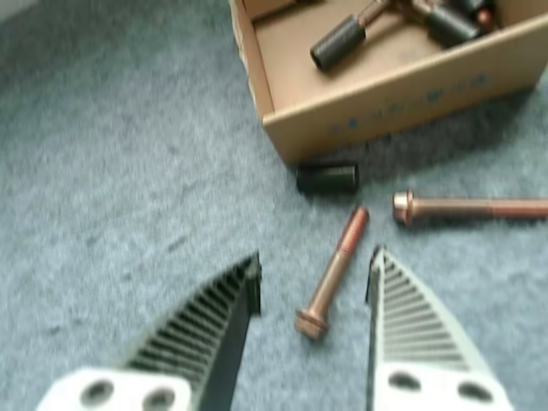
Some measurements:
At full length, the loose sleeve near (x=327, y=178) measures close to 36mm.
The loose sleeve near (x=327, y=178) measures 18mm across.
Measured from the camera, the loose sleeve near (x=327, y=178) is 220mm away.
